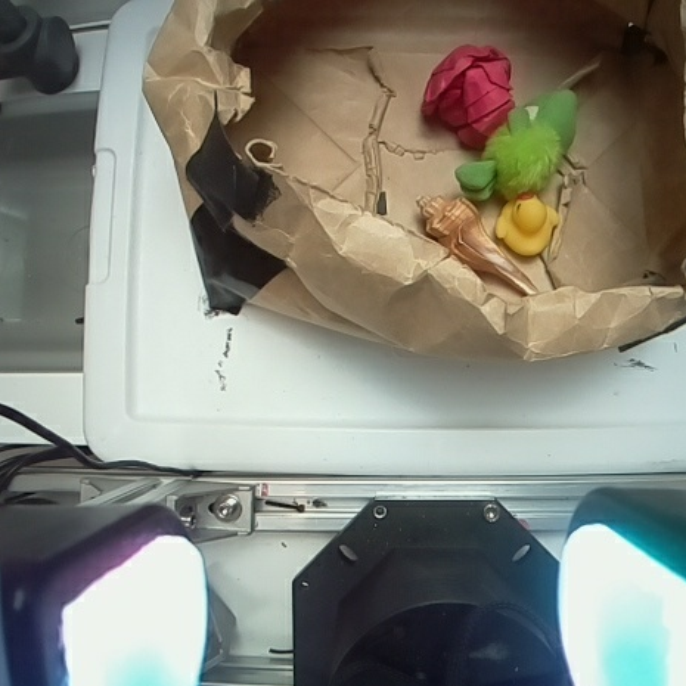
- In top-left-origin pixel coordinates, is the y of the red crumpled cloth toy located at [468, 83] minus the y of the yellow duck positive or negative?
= negative
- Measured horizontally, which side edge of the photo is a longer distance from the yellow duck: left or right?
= left
